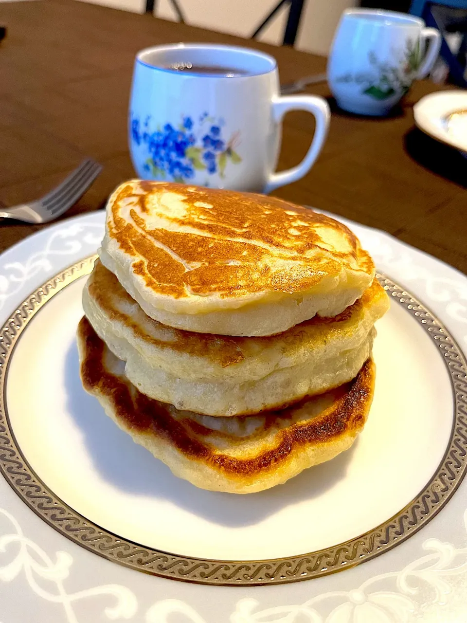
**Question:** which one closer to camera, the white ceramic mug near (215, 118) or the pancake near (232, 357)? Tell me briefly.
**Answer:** Going with the pancake.

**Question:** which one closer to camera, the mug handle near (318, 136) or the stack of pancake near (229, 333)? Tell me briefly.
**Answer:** Going with the stack of pancake.

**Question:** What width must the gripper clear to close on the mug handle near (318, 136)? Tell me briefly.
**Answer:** Just about 2.9 cm.

